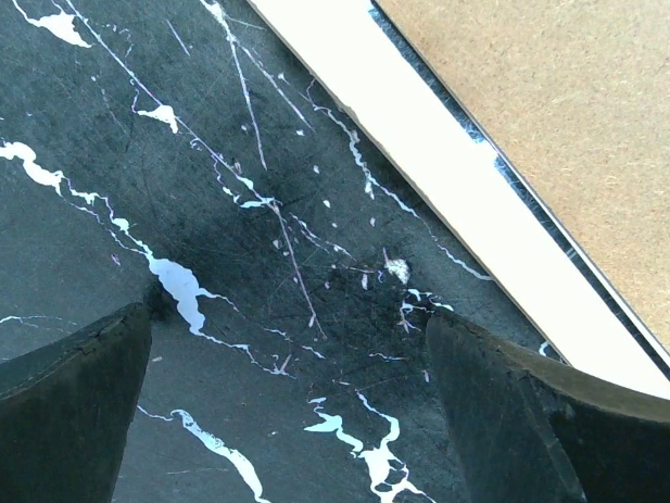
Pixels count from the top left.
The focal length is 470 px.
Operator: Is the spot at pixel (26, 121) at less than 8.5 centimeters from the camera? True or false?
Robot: false
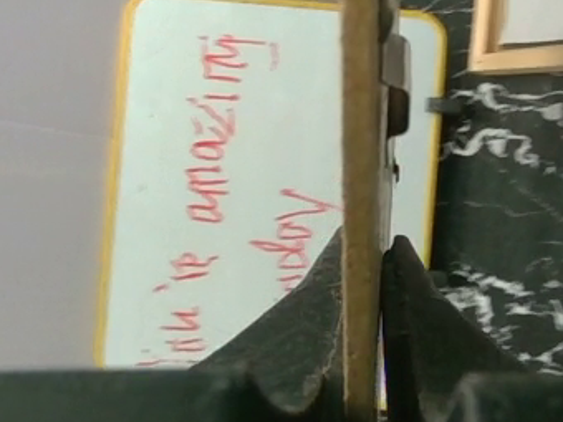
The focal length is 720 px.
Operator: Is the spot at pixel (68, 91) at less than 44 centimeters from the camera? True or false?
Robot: false
